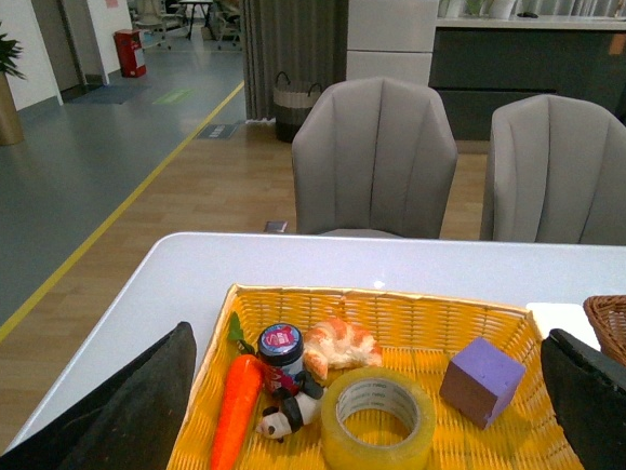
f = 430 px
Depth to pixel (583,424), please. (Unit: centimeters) About 8.3 cm.
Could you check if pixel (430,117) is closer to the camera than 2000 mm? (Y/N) Y.
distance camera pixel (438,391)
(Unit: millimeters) About 482 mm.
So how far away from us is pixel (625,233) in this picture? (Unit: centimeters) About 100.3 cm.
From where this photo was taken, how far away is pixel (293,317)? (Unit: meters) About 0.540 m.
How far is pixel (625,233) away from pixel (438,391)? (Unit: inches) About 32.2 in.
